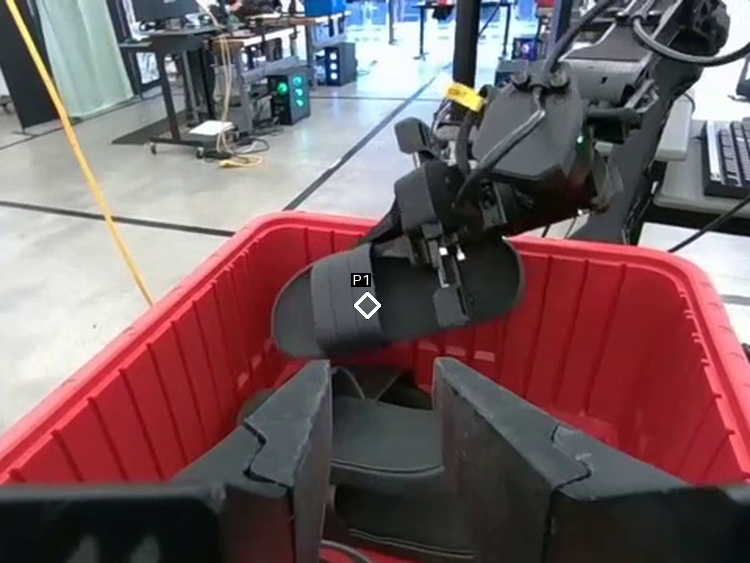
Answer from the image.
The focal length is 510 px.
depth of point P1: 44 cm.
